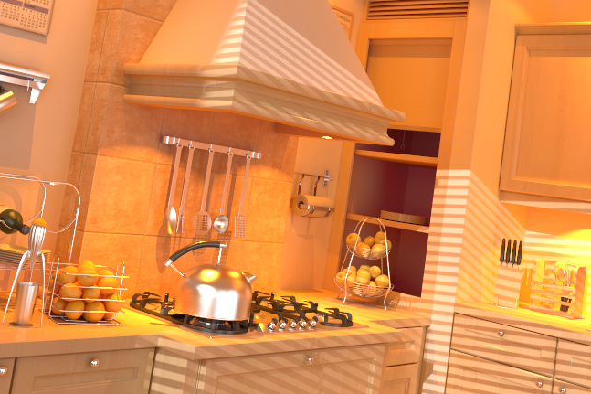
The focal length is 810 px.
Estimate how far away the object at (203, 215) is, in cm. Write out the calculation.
Endpoints: (209, 148), (206, 234)
Physical size ≈ 31.9 cm
Size in the image = √((209 − 206)² + (234 − 148)²) = 86 px
Distance = focal length × physical size / size in the image = 810 × 31.9 / 86 = 300.5 cm
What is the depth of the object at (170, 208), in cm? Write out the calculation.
Endpoints: (177, 145), (171, 234)
Physical size ≈ 32.0 cm
Size in the image = √((177 − 171)² + (234 − 145)²) = 89 px
Distance = focal length × physical size / size in the image = 810 × 32.0 / 89 = 291.2 cm
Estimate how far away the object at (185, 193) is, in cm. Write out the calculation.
Endpoints: (191, 143), (179, 232)
Physical size ≈ 32.6 cm
Size in the image = √((191 − 179)² + (232 − 143)²) = 90 px
Distance = focal length × physical size / size in the image = 810 × 32.6 / 90 = 293.4 cm
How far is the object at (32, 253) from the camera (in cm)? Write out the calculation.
Endpoints: (45, 221), (12, 324)
Physical size ≈ 29.3 cm
Size in the image = √((45 − 12)² + (324 − 221)²) = 108 px
Distance = focal length × physical size / size in the image = 810 × 29.3 / 108 = 219.8 cm
